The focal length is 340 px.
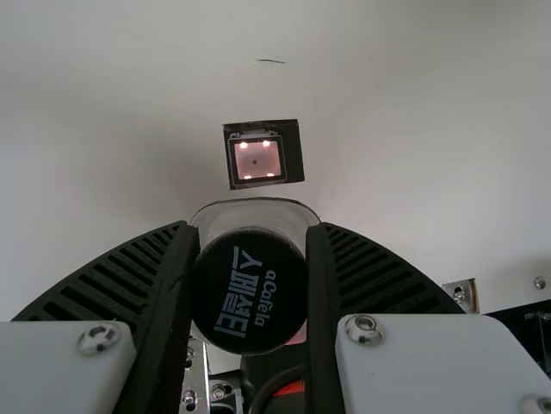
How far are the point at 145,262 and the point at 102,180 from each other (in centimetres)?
22.5

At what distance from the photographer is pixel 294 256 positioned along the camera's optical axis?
10.7 cm

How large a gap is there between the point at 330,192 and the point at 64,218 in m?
0.238

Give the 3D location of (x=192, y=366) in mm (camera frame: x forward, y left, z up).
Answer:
(302, 75, -149)

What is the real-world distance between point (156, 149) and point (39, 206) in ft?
0.354

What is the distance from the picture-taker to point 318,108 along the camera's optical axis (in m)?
0.326

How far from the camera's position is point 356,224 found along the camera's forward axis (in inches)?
12.99

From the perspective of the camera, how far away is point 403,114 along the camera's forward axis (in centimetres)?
34.1

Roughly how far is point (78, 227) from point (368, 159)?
273 mm

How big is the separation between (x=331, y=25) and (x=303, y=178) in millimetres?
154

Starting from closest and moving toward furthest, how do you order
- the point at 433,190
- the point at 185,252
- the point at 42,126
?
1. the point at 185,252
2. the point at 42,126
3. the point at 433,190

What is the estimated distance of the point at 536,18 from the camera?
0.370 meters

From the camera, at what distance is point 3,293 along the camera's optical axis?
10.85 inches

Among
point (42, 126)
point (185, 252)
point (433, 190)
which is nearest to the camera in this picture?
point (185, 252)

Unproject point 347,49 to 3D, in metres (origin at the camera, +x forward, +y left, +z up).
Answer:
(0.332, -0.071, 0.151)

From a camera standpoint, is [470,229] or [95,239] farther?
[470,229]

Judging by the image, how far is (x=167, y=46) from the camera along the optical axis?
0.993ft

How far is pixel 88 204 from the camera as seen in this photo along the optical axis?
0.946 feet

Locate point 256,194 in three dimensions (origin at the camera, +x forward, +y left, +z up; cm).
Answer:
(31.4, 1.8, 0.7)

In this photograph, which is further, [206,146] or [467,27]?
[467,27]

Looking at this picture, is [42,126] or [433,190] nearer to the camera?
[42,126]

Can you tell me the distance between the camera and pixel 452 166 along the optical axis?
0.349 m

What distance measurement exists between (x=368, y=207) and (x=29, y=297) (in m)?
0.312
